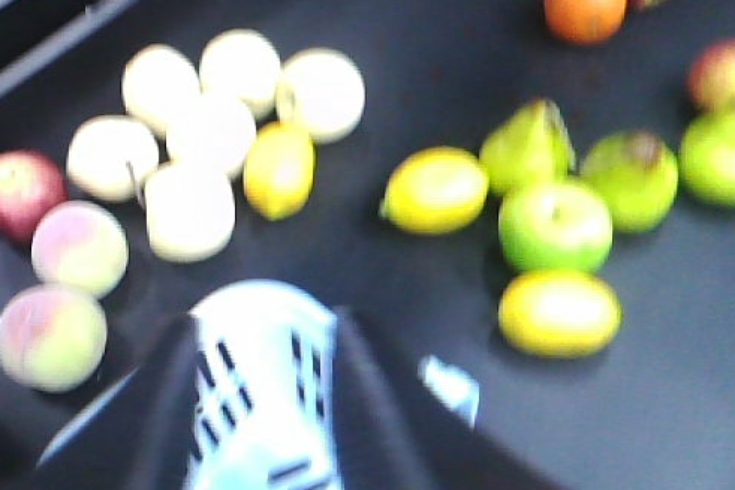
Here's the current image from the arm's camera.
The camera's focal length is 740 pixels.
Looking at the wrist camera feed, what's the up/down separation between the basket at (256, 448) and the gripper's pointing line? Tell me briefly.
I'd say 12.0 inches down.

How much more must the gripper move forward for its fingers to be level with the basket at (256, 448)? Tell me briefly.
Roughly 12.7 inches ahead of the tips.

